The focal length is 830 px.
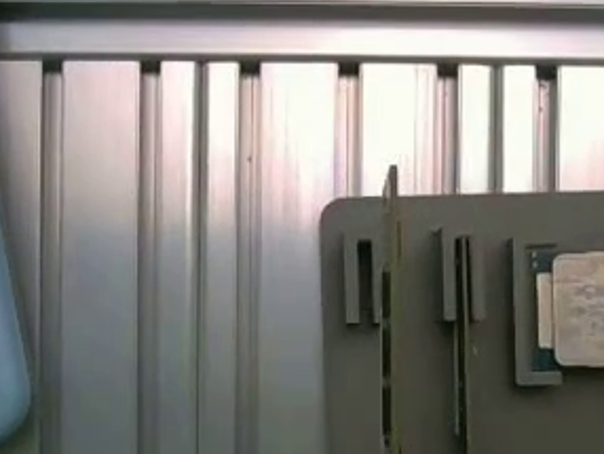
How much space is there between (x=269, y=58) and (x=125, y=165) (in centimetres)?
7.3

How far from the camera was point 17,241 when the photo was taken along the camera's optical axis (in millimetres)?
342

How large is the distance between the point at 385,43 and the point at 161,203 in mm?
111

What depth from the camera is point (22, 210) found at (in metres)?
0.344

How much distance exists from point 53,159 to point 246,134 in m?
0.079

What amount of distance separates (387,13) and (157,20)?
0.093 meters

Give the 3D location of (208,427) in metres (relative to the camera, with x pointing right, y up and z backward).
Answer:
(-0.038, -0.081, -0.330)

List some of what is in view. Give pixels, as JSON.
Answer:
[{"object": "ram", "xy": [391, 385]}]

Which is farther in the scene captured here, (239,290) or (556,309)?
(239,290)

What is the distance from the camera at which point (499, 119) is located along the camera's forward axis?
342 mm

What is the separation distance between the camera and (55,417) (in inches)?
13.14

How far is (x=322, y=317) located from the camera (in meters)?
0.327

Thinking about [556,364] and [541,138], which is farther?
[541,138]

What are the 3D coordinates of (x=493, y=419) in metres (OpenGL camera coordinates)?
(0.075, -0.075, -0.316)

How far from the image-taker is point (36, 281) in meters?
0.340

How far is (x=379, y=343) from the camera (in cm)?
32.3

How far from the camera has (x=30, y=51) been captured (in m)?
0.353
